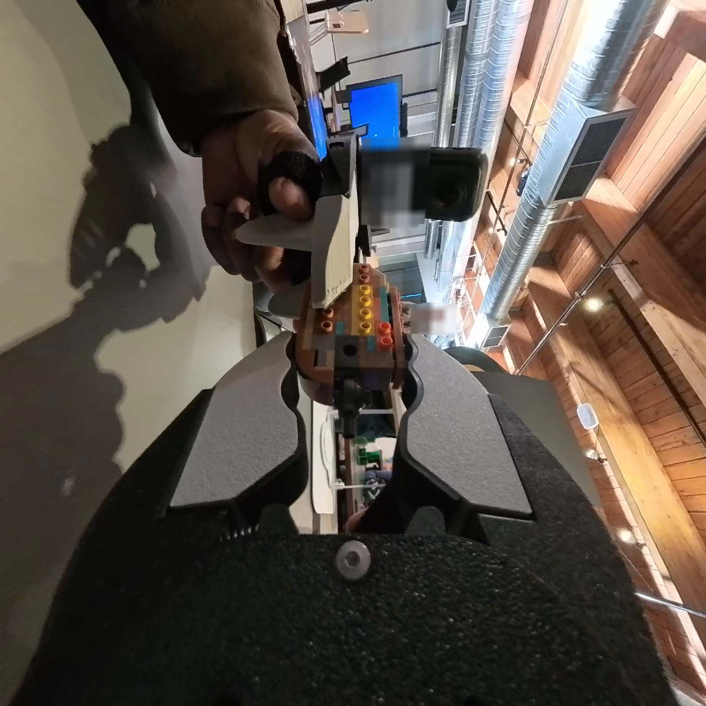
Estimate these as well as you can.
1. How much distance separates the camera from point (446, 9)? [centimeters] Just the number.
426.1
2. How much distance separates the camera from point (624, 570)? [centimeters] Just the number.
5.3
3. How much distance separates the camera from point (581, 217)? [centimeters] Just the number.
294.7
4. How much distance separates the camera from point (222, 282)? [centimeters] Just the number.
27.1
5. How much distance separates the camera from point (185, 142)? [centimeters] Just the number.
21.1
6. How much distance separates the camera from point (663, 463)? [centimeters] Just the number.
285.6
7. How far is point (278, 91) from where the picture was taken? [centimeters] Just the number.
20.8
